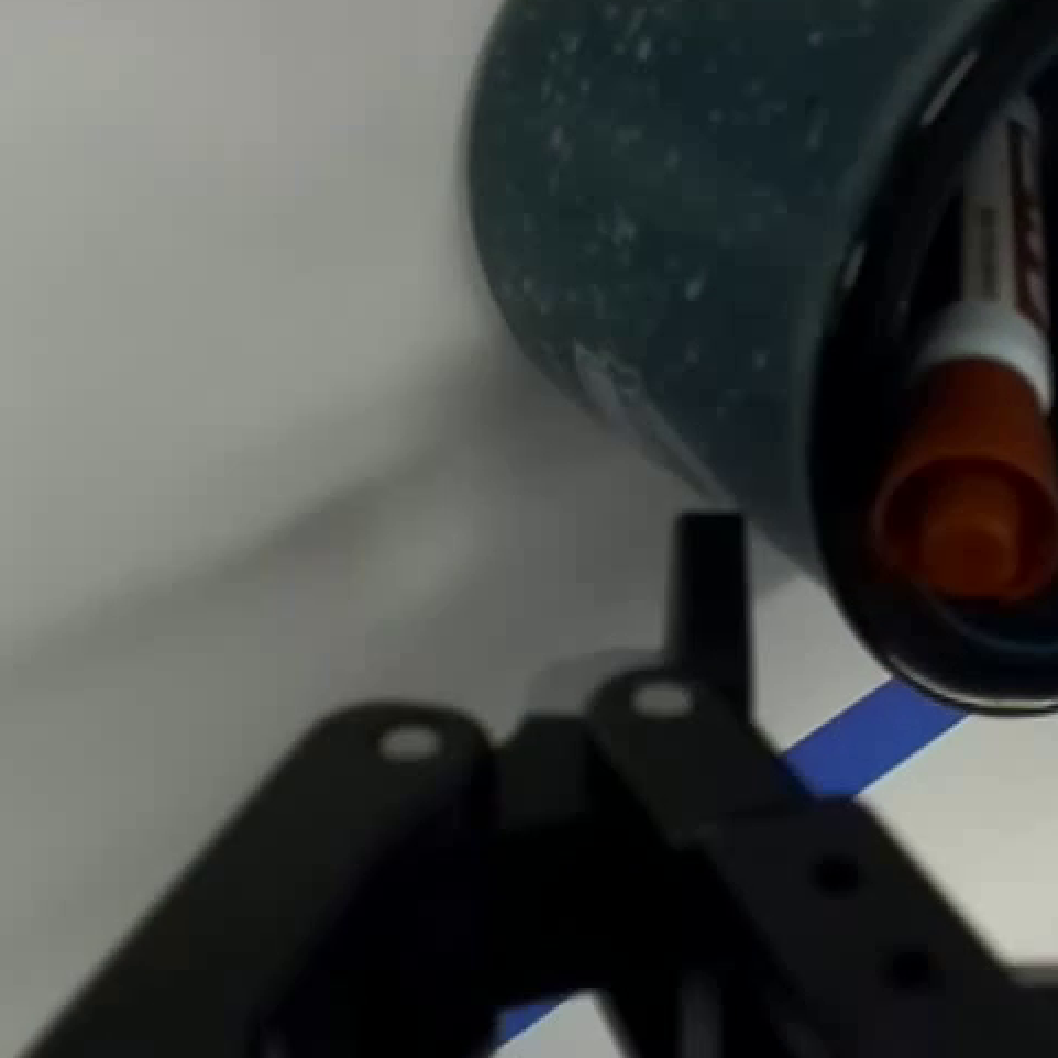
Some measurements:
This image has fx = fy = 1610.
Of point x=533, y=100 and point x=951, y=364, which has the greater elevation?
point x=951, y=364
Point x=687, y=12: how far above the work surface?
approximately 38 millimetres
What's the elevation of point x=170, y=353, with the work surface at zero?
approximately 0 millimetres
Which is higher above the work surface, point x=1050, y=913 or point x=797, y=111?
point x=797, y=111
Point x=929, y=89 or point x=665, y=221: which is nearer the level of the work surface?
point x=665, y=221
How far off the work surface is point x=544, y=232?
approximately 24 millimetres
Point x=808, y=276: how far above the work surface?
approximately 79 millimetres
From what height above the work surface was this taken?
approximately 202 millimetres
